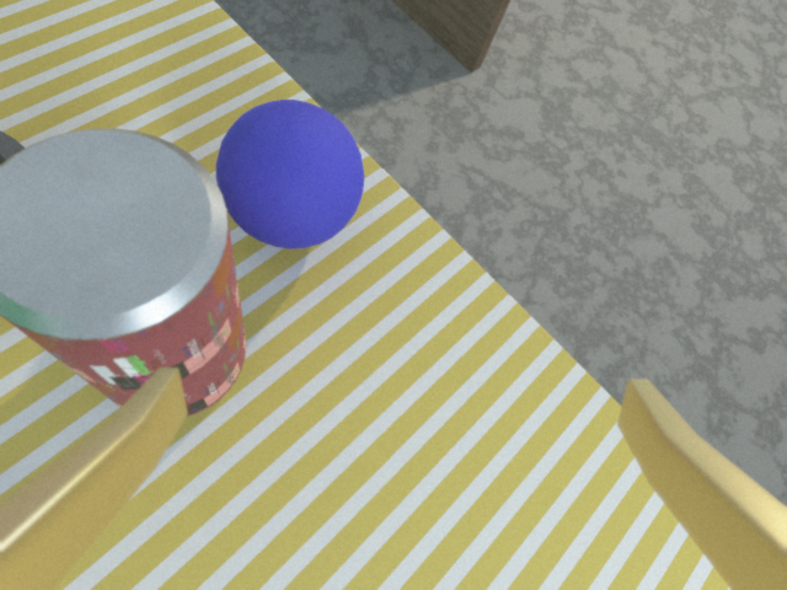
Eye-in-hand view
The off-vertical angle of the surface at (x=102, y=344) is 1 deg.
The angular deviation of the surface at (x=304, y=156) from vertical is 67 deg.
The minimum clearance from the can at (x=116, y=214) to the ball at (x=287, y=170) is 26 mm.
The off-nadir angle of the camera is 26 deg.
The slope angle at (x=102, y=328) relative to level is 45 deg.
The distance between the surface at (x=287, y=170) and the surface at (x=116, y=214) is 93 mm.
